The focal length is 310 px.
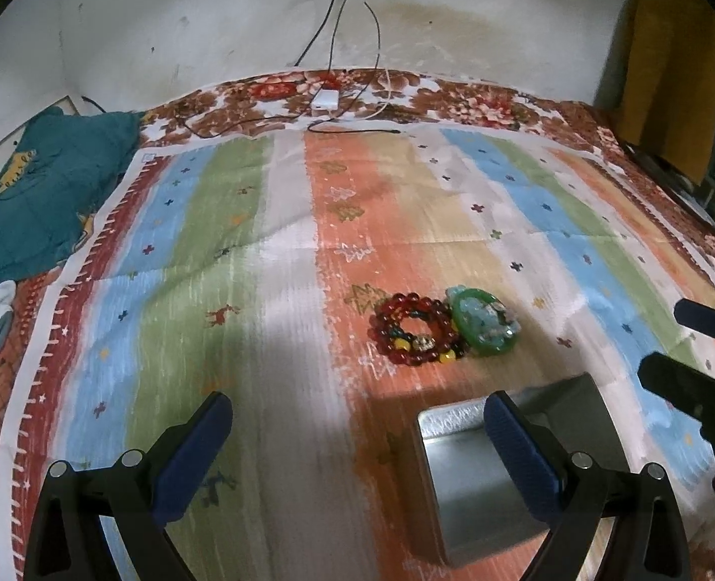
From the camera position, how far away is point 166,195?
43.8cm

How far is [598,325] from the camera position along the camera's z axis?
0.284 metres

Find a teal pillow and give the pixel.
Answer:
(41,199)

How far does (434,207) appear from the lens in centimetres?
41.4

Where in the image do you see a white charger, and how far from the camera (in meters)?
(326, 100), 0.721 meters

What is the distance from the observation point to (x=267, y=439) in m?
0.200

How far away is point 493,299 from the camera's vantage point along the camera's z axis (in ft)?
0.965

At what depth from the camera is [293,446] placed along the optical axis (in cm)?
19.8

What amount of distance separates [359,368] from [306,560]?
15.6 cm

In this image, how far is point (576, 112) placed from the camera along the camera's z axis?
81.4 cm

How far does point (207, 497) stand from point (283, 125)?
71.2cm

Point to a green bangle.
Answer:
(485,322)

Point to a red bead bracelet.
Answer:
(416, 336)

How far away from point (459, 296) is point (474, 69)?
3.313 feet

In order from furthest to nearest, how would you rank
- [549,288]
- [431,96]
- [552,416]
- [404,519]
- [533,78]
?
[533,78], [431,96], [549,288], [552,416], [404,519]

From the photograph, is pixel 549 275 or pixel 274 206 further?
pixel 274 206

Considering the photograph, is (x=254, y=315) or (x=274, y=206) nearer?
(x=254, y=315)

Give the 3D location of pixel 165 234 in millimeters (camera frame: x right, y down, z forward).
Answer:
(-266, -82, 368)

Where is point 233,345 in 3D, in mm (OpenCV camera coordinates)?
(-110, 48, 257)

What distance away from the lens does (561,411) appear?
199 mm

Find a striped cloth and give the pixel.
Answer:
(232,259)

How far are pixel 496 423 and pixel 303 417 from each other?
0.158m
